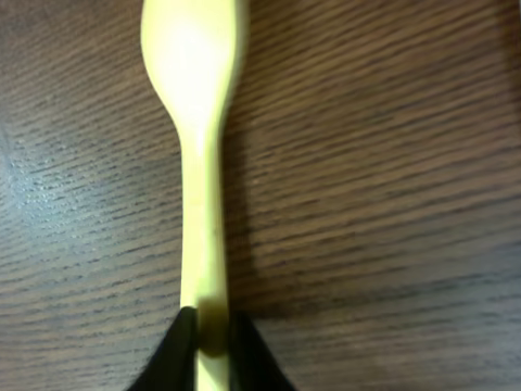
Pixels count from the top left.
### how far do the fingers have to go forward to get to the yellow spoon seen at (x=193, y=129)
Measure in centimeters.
2.4 centimeters

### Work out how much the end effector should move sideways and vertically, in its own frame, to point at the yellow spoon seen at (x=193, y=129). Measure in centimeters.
left 0.5 centimeters; up 4.7 centimeters

